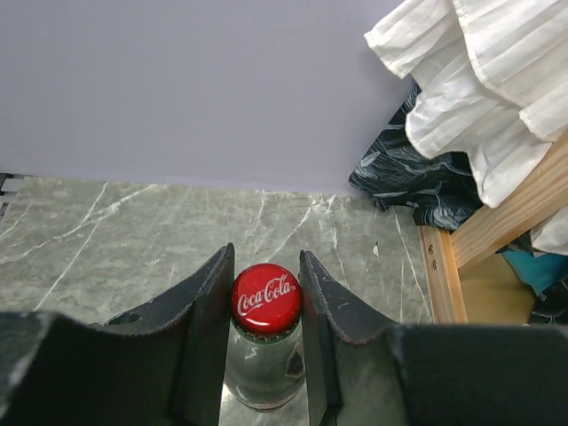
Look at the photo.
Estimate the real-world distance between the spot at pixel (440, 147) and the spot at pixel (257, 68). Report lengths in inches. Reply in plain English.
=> A string stretched from the spot at pixel (440, 147) to the spot at pixel (257, 68) would measure 7.9 inches.
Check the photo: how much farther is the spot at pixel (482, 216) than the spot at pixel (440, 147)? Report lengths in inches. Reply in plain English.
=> Relative to the camera, the spot at pixel (482, 216) is deeper than the spot at pixel (440, 147) by 2.1 inches.
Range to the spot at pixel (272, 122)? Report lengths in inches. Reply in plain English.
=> The image puts the spot at pixel (272, 122) at a depth of 16.5 inches.
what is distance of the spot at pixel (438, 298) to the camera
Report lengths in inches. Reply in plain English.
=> The depth at the spot at pixel (438, 298) is 17.3 inches.
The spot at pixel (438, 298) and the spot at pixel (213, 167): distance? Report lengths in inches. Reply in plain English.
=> The distance separating the spot at pixel (438, 298) and the spot at pixel (213, 167) is roughly 13.6 inches.
